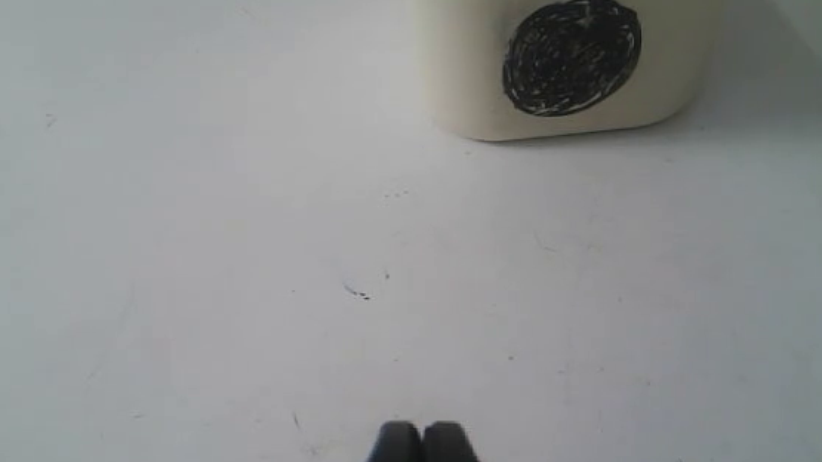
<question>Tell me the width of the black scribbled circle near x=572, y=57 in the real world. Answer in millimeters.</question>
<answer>It measures about 64 mm.</answer>
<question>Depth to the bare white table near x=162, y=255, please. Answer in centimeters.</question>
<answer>35.0 cm, roughly.</answer>
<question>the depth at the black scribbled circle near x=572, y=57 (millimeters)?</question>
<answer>It's 352 mm away.</answer>
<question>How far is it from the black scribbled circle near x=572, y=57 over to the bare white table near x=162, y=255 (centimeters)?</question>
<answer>Roughly 21.9 cm in a straight line.</answer>
